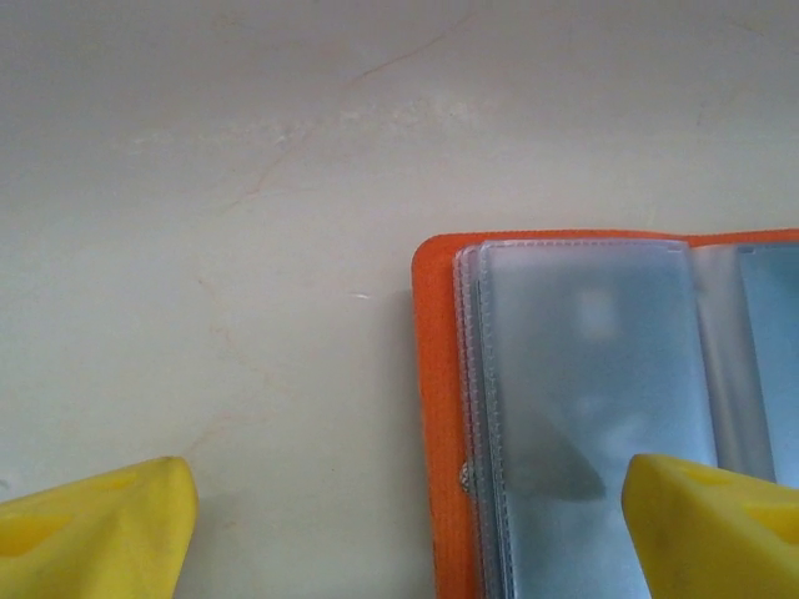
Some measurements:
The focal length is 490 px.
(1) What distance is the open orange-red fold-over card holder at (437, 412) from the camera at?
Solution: 10.5 cm.
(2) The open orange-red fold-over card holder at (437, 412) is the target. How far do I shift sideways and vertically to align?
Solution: 0.6 cm to the right and 0.5 cm up.
